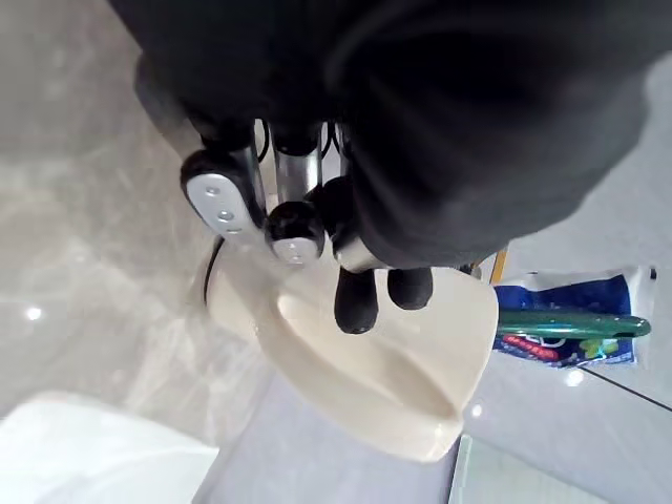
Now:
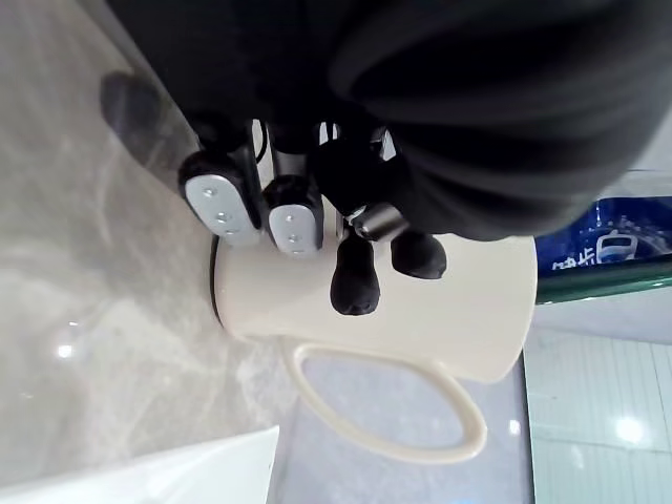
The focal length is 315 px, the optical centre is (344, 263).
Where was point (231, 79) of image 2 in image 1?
on the gripper
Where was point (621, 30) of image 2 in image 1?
on the gripper
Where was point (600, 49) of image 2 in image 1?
on the gripper
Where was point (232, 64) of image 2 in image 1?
on the gripper
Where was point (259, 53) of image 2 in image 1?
on the gripper
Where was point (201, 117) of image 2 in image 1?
on the gripper
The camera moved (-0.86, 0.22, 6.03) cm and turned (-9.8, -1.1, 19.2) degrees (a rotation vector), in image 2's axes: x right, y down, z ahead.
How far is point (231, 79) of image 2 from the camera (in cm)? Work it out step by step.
Same point in image 1: it moves with the camera, so can't triangulate
Depth ~ 6.0 cm
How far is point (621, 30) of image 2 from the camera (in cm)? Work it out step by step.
Same point in image 1: it moves with the camera, so can't triangulate
Depth ~ 3.5 cm
